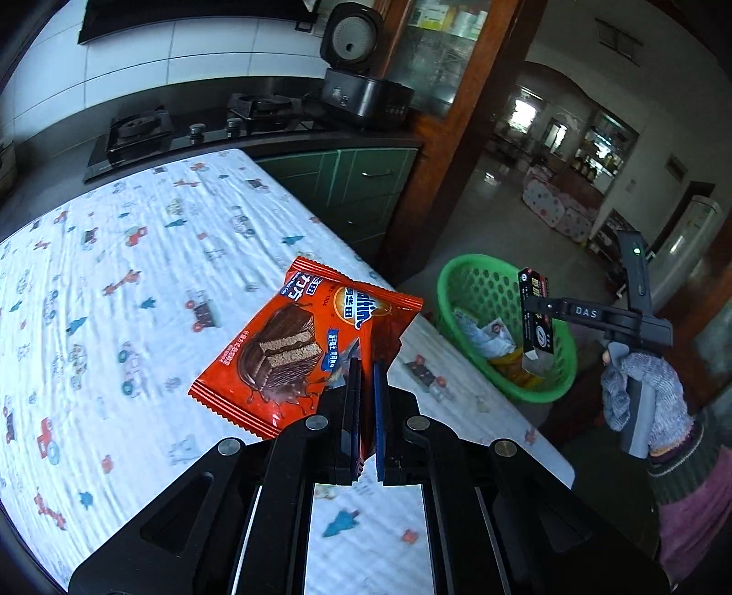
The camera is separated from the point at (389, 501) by 0.170 m.
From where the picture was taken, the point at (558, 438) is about 1.023 m away.
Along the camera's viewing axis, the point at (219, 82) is 0.711 m out.
